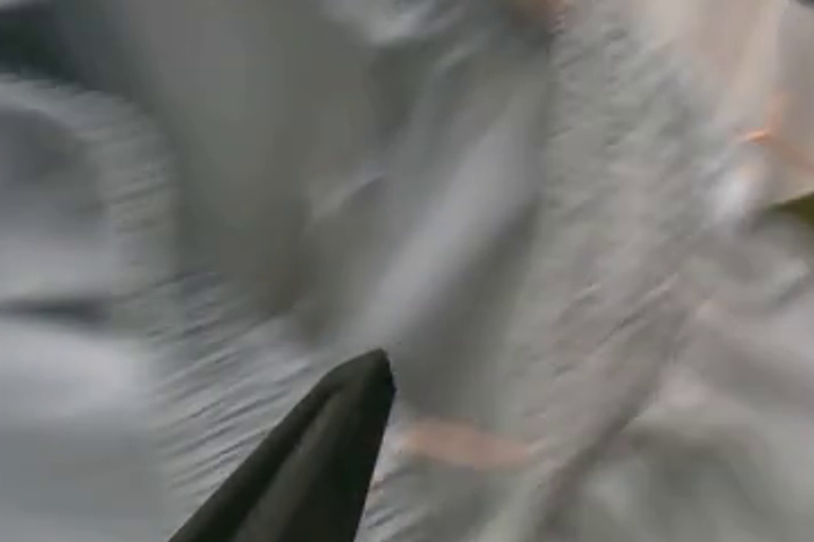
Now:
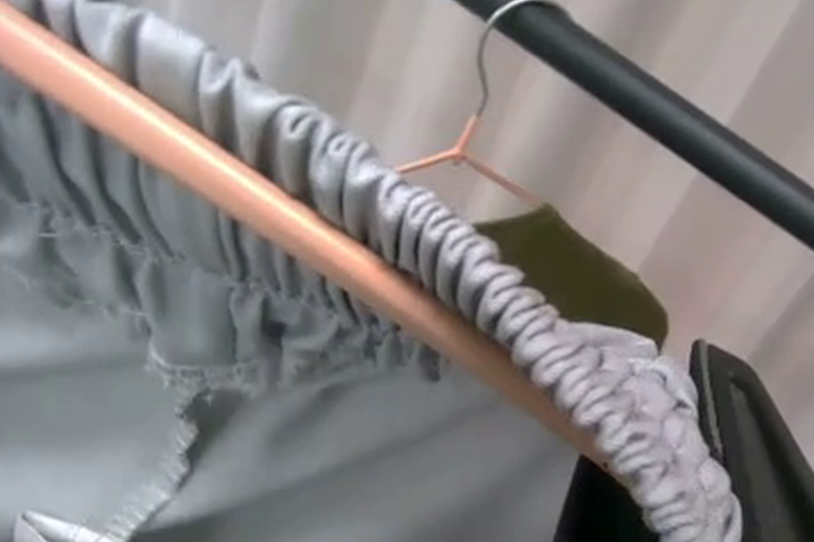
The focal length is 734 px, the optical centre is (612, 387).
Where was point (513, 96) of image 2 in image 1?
[729, 90]
